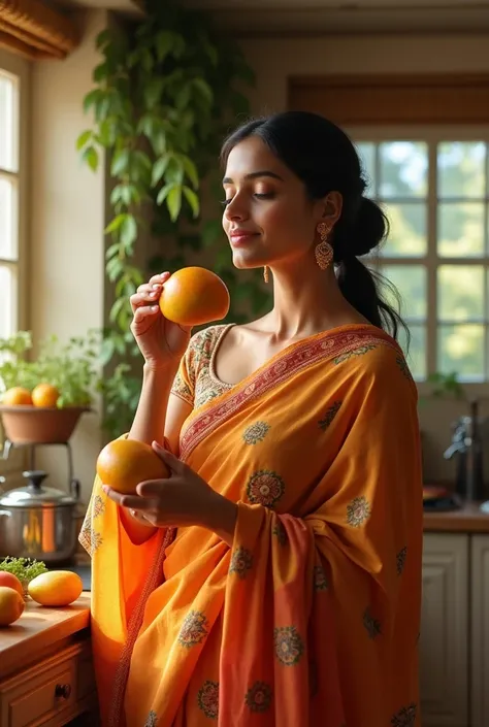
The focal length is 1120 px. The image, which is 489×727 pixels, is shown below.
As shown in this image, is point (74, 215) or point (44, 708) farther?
point (74, 215)

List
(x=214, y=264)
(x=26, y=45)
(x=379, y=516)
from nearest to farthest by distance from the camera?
1. (x=379, y=516)
2. (x=26, y=45)
3. (x=214, y=264)

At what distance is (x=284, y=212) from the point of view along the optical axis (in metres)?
1.78

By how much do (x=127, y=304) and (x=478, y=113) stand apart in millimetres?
1515

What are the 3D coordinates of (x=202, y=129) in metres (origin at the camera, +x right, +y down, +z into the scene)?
(-0.13, -0.74, 3.54)

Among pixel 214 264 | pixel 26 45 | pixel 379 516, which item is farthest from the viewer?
pixel 214 264

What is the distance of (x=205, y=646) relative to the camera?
1.71 meters

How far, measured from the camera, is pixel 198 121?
3.55 meters

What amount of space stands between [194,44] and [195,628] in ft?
8.03

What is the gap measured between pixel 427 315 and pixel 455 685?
136cm

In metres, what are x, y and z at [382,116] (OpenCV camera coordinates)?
(0.50, -0.89, 4.05)

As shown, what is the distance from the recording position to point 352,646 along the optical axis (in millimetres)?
1671

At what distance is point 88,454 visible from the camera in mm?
3475

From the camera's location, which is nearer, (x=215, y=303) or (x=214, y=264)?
(x=215, y=303)

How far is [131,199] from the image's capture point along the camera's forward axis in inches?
133

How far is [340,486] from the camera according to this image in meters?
1.72

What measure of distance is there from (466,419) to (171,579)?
2.32 metres

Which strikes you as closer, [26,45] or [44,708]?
[44,708]

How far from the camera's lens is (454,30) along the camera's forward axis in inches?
155

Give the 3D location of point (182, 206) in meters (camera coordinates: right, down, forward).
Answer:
(-0.22, -0.55, 3.91)

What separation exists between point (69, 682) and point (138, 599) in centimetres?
18

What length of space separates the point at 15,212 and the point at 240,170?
1792 millimetres

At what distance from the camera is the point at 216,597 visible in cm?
170
